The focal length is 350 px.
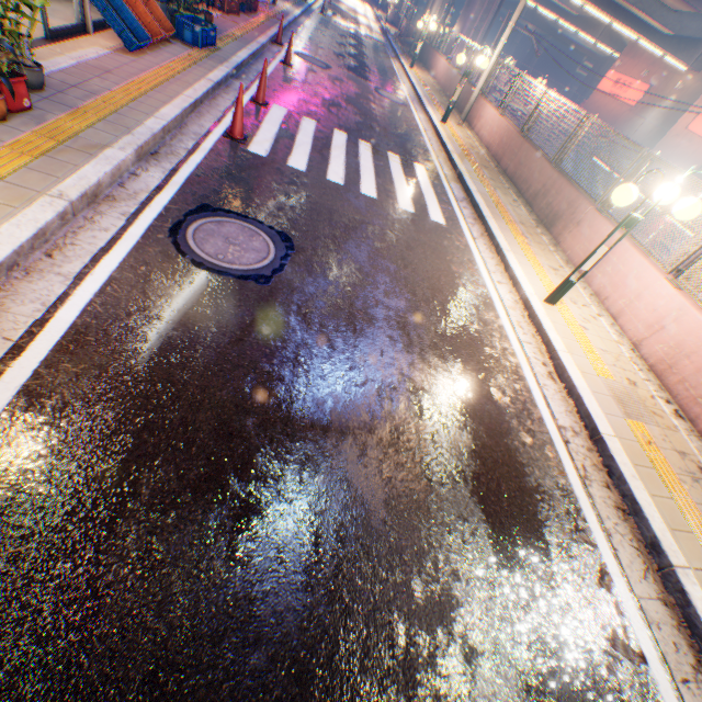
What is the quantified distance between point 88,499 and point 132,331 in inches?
56.6

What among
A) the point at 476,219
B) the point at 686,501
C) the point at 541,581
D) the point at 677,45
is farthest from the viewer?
the point at 677,45

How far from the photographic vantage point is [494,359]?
4785 millimetres

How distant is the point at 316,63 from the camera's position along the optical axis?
13258 mm

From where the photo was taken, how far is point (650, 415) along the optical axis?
4.88m

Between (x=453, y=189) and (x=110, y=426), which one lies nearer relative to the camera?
(x=110, y=426)

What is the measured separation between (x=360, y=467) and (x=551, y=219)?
28.2 ft

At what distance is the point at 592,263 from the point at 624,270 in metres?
1.69

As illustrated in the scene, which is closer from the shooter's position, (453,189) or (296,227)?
(296,227)

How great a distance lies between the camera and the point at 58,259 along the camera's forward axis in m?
3.29

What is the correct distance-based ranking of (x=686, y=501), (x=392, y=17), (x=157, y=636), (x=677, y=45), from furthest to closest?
1. (x=392, y=17)
2. (x=677, y=45)
3. (x=686, y=501)
4. (x=157, y=636)

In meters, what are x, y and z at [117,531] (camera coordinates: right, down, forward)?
(-1.43, 1.11, 2.16)

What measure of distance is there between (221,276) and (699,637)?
18.3 feet

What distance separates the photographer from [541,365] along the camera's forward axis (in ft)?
16.6

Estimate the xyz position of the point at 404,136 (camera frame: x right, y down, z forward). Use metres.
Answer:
(1.64, -6.61, 10.81)

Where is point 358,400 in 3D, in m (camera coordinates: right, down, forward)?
(0.07, 0.50, 3.48)

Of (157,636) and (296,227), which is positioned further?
(296,227)

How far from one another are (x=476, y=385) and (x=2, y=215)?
506 cm

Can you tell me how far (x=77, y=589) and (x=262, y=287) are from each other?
299 cm

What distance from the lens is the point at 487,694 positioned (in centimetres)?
229

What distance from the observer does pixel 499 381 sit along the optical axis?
4.51 metres

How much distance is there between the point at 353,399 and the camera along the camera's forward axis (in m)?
3.47

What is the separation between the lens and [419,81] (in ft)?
60.5
